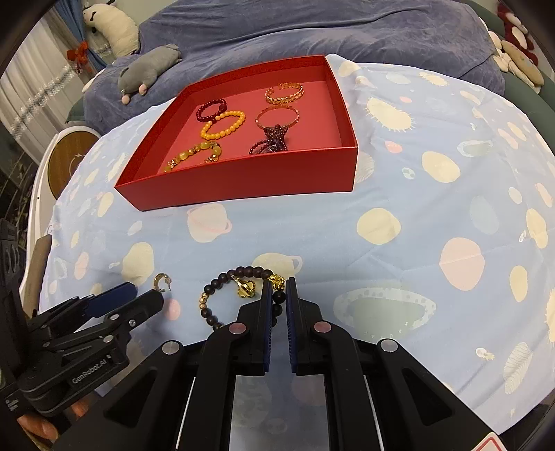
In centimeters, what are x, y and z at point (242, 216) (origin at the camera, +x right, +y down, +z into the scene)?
(-3.1, -1.5, 18.4)

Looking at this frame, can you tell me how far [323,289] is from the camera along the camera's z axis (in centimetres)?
14.1

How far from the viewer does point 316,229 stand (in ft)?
0.54

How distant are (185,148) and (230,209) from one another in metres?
0.15

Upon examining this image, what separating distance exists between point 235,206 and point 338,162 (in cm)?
9.8

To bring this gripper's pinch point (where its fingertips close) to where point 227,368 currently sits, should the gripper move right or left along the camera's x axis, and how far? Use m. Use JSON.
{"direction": "left", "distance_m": 0.016}

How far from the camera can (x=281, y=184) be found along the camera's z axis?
171 millimetres

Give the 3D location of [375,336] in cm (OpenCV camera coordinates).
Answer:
(6.3, 6.7, 11.8)

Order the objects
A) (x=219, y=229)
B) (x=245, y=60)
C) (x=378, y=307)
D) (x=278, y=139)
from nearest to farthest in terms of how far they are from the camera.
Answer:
(x=378, y=307) < (x=219, y=229) < (x=278, y=139) < (x=245, y=60)

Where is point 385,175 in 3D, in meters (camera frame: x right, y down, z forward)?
(0.096, -0.052, 0.171)

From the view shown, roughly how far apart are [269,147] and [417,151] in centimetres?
15.9

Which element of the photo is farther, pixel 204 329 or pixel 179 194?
pixel 179 194

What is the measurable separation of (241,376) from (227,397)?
0.322 ft

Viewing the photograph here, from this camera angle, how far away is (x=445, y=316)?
10.9 centimetres

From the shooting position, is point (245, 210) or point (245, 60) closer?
point (245, 210)

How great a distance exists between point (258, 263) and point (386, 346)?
0.377ft

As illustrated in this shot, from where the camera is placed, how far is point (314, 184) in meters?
0.17

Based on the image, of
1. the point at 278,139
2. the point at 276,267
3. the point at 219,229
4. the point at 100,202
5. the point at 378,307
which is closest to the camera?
the point at 378,307

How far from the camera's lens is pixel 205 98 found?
1.024ft

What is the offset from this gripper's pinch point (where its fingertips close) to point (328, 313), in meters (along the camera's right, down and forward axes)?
(0.032, 0.016, 0.004)

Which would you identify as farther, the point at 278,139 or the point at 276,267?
the point at 278,139

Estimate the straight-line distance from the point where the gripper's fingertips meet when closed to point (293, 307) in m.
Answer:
0.04

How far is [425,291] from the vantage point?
122mm

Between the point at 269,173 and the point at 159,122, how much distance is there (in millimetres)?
212

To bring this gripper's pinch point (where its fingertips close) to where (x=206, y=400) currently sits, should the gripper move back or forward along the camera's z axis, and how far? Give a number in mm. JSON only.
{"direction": "back", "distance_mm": 89}

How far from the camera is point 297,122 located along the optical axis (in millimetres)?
232

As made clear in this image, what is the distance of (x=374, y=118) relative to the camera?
199 millimetres
